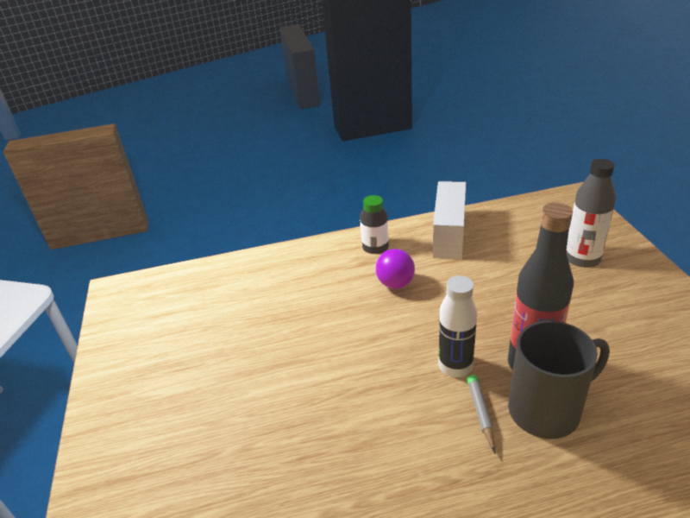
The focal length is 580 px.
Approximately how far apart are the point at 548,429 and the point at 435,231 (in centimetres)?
35.1

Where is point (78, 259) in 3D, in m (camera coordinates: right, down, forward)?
(-1.067, 0.002, 2.337)

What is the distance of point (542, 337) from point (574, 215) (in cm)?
26.2

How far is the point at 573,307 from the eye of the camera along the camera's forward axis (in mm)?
817

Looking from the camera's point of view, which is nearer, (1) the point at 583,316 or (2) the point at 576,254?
(1) the point at 583,316

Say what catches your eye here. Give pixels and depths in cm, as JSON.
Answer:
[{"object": "bottle", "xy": [592, 216], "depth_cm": 82.7}, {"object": "block", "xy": [448, 220], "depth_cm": 89.5}, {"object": "marker", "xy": [481, 409], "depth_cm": 68.0}]

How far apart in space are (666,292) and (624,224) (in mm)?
169

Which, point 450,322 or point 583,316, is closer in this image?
point 450,322

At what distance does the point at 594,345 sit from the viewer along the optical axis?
0.621 metres

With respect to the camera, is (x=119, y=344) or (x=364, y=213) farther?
(x=364, y=213)

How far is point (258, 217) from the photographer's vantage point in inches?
97.46

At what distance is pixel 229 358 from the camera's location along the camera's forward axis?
79.3 centimetres

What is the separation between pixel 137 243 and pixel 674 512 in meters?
2.186

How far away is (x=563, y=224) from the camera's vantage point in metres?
0.598

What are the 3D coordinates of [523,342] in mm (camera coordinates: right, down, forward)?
(202, 94, 658)

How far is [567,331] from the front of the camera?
25.71 inches

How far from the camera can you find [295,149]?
9.633 feet

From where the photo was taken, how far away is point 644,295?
0.825 meters
